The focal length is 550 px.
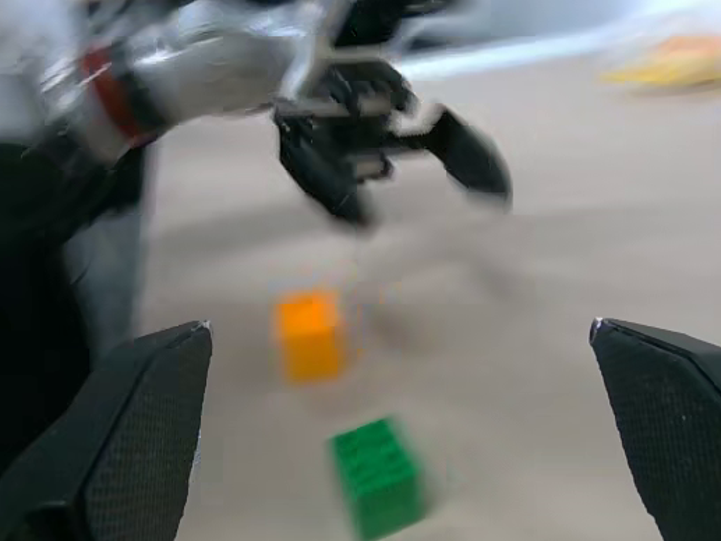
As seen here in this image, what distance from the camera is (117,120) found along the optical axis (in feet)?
1.091

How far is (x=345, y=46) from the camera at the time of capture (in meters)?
0.295

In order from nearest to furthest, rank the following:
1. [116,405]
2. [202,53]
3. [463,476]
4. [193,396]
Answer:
[116,405]
[193,396]
[463,476]
[202,53]

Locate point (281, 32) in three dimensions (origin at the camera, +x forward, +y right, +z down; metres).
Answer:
(0.325, -0.047, -0.140)

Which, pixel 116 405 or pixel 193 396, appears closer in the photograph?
pixel 116 405

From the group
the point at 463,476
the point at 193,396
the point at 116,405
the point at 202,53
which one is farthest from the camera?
the point at 202,53

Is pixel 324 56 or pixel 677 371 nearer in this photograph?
pixel 677 371

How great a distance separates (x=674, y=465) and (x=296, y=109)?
276 mm

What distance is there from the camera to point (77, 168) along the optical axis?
336mm

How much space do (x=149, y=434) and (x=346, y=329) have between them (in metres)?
0.274

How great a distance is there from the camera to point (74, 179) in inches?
13.28

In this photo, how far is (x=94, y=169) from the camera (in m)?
0.343

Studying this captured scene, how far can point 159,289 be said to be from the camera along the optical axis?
1.370ft

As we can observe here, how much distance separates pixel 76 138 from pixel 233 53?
0.109 metres

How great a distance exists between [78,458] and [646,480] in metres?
0.080

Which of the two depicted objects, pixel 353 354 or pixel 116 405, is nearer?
pixel 116 405

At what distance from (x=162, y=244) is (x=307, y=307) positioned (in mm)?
213

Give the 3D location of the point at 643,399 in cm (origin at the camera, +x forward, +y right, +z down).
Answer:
(8.5, 4.4, 2.0)

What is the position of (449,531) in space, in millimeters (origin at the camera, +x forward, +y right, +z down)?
(227, 37, 109)

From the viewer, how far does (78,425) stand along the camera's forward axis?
6.4cm

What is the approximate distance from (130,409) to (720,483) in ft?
0.241

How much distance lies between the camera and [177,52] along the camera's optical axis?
0.324 m

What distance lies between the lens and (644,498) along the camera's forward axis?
8.5 centimetres
